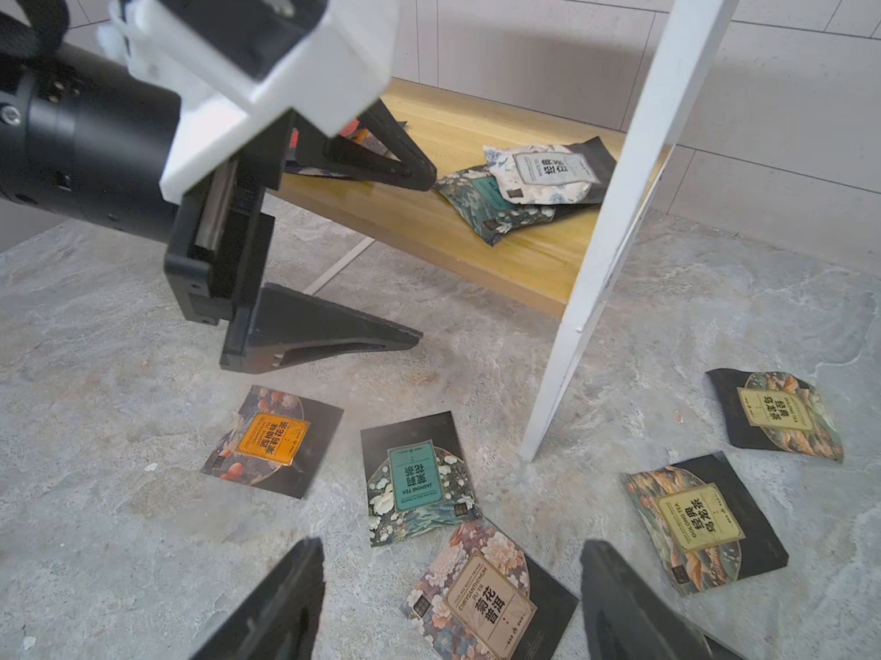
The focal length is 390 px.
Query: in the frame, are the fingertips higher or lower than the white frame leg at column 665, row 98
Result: Lower
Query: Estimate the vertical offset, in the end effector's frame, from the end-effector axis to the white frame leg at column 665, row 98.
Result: 9.5 centimeters up
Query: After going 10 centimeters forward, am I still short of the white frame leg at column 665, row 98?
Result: No
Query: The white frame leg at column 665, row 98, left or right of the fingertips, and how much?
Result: 6.6 centimeters to the right
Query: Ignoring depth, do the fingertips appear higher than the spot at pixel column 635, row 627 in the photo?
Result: Yes
